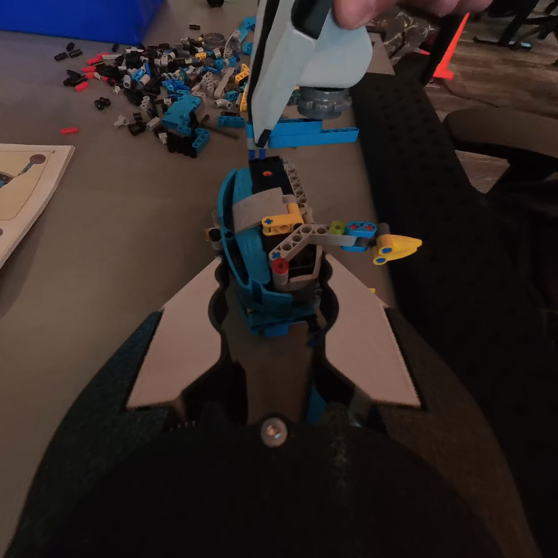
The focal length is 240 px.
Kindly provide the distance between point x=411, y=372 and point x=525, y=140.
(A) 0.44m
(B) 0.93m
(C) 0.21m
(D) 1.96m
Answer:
A
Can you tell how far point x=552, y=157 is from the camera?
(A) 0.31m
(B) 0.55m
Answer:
A
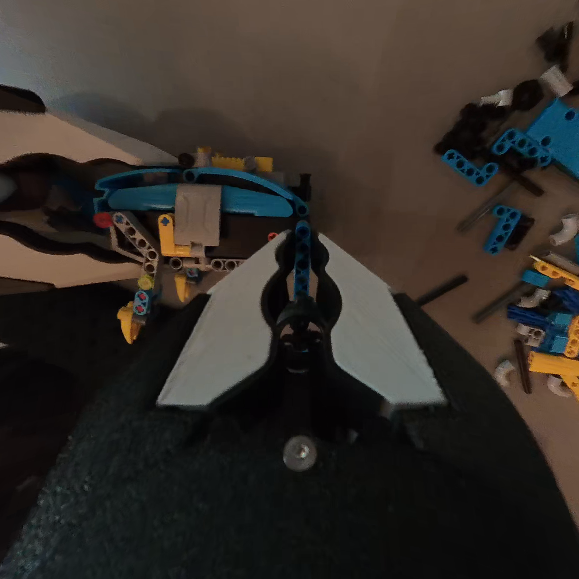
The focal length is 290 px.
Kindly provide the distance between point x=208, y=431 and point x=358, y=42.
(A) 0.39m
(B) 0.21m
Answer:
B
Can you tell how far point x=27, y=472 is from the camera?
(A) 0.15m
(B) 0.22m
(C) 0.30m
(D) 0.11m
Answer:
C
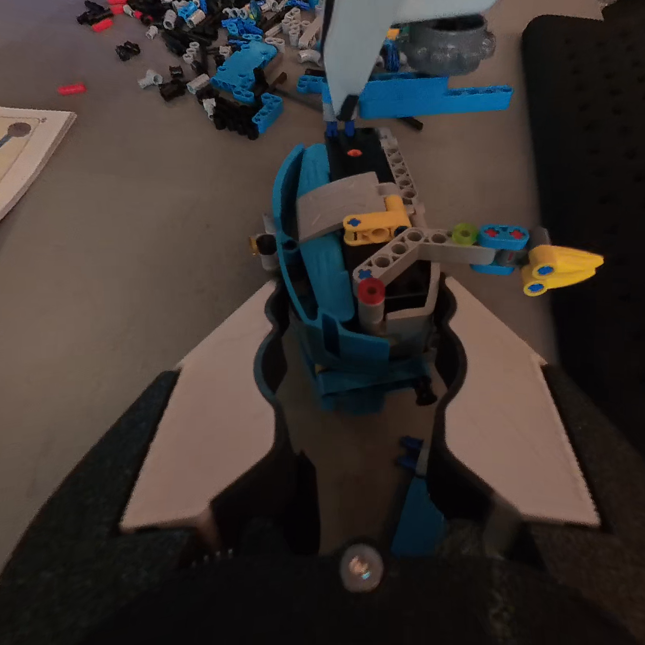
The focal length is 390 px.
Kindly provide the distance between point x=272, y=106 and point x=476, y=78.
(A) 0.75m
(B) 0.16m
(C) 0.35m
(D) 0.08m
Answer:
B
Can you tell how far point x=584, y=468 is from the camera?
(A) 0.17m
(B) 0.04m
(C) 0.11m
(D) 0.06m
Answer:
D
